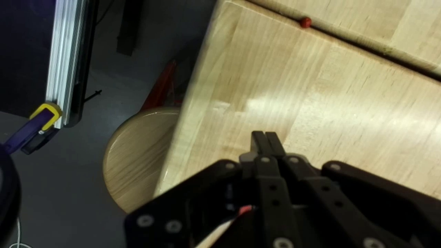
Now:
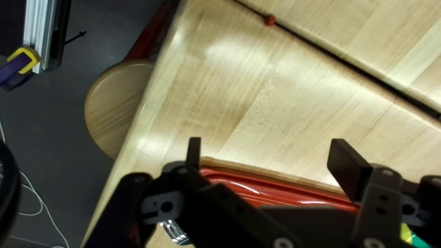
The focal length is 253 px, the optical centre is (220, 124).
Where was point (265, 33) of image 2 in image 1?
[302, 36]
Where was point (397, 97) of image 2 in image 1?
out of view
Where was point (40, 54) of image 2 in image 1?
[62, 108]
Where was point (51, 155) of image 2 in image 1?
[65, 226]
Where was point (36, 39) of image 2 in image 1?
[58, 94]
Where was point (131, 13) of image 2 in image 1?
[139, 74]
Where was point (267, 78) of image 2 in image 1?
[310, 85]
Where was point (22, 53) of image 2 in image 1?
[45, 108]
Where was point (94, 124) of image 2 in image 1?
[113, 181]
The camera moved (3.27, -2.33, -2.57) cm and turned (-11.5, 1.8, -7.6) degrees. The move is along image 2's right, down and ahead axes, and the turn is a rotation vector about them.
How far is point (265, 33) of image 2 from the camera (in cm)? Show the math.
Match in image 1: (302, 36)
Lens distortion: small
With the camera's turn undone = (302, 36) rotated by (11.5, -1.8, 7.6) degrees = (316, -12)
Parallax in x = 316 - 265 = 51 px
Pixels from centre = 316 - 220 = 96 px
Depth = (focal length × move right - pixels from centre × move ahead) / parallax = (253 × 3.27 - 96 × (-2.57)) / 51 = (827.31 - (-246.72)) / 51 = 1074.03 / 51 = 21.1 cm
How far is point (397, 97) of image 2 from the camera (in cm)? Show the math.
Match in image 1: out of view, so can't triangulate
Estimated depth ≈ 25.0 cm
